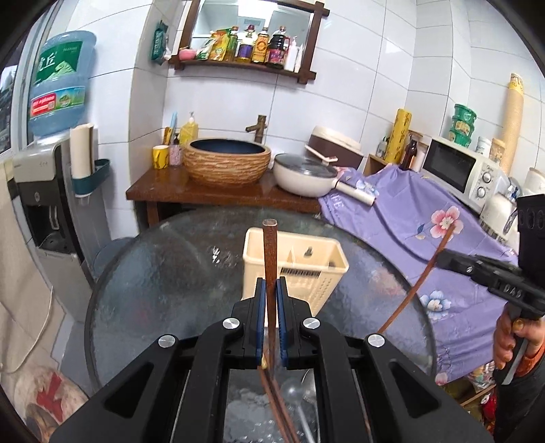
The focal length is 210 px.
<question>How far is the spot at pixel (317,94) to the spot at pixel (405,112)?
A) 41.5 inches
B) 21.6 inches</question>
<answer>B</answer>
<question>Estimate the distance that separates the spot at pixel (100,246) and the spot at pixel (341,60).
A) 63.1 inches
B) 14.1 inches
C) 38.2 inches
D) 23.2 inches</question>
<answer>A</answer>
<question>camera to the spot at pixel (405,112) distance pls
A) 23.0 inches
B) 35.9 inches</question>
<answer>B</answer>
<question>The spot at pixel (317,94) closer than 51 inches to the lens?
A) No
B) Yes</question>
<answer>B</answer>
